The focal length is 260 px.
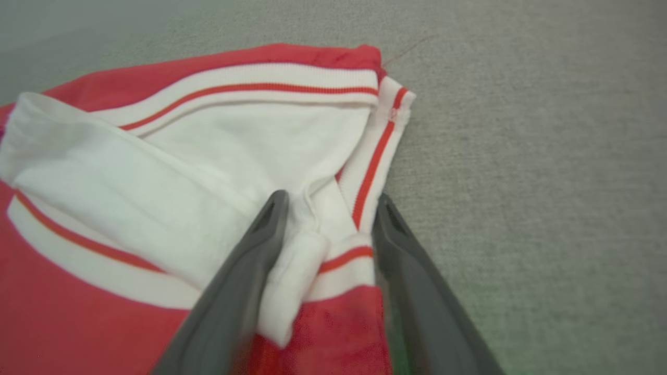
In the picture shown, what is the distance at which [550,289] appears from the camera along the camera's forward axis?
0.243 ft

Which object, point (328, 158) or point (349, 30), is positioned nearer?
point (328, 158)

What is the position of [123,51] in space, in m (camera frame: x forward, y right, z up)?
(0.196, -0.164, 0.105)

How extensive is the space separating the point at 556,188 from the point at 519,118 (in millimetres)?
34

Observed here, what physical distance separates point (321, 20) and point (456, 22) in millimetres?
86

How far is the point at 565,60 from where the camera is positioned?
121mm

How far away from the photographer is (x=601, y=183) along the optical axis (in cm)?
8.7

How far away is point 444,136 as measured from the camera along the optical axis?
107 mm

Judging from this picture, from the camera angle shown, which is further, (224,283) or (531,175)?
(531,175)

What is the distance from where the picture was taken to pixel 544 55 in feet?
0.408

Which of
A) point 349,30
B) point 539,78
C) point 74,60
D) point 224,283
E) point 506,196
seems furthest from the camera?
point 74,60

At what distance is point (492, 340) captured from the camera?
0.230 ft

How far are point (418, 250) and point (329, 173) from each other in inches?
1.63

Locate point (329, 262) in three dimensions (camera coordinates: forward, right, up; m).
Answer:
(0.083, 0.000, -0.026)

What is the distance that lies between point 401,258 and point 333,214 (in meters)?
0.028

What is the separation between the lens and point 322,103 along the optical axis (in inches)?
4.22

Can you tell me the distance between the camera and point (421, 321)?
6.1 centimetres
